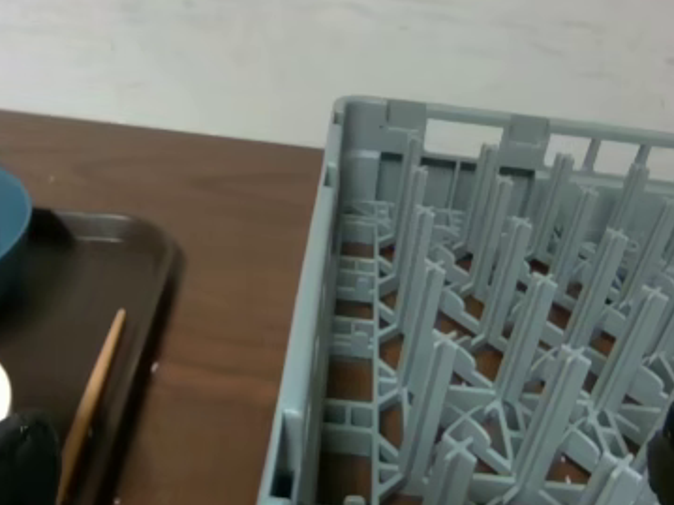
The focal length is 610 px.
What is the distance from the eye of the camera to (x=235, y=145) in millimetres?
615

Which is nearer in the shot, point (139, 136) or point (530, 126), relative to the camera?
point (530, 126)

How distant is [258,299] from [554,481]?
212 mm

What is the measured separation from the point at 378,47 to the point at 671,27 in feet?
0.874

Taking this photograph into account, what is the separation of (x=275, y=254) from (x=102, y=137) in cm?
25.8

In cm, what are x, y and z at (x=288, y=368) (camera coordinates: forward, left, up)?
(21.1, 1.7, -4.0)

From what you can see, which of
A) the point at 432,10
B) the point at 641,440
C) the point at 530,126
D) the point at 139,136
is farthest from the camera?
the point at 139,136

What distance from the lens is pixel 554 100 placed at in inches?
22.75

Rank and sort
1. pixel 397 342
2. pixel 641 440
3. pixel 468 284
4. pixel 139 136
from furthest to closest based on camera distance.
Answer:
pixel 139 136, pixel 468 284, pixel 397 342, pixel 641 440

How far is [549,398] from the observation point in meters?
0.249

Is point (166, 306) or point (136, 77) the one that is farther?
point (136, 77)

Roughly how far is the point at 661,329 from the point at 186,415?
0.279 metres

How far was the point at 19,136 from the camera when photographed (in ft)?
1.899

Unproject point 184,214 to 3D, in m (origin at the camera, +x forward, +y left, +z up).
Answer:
(0.489, 0.121, 0.030)

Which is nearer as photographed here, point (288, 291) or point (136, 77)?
point (288, 291)

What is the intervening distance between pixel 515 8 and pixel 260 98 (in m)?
0.252

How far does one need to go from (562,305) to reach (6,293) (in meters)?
0.357

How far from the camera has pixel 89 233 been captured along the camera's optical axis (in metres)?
0.440

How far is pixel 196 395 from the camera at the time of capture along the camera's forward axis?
1.085ft

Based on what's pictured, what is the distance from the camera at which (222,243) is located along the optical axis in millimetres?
460

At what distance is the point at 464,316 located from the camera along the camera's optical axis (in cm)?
37.8

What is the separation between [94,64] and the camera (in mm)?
588

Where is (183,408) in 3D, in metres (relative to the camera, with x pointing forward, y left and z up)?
(0.322, 0.081, -0.082)
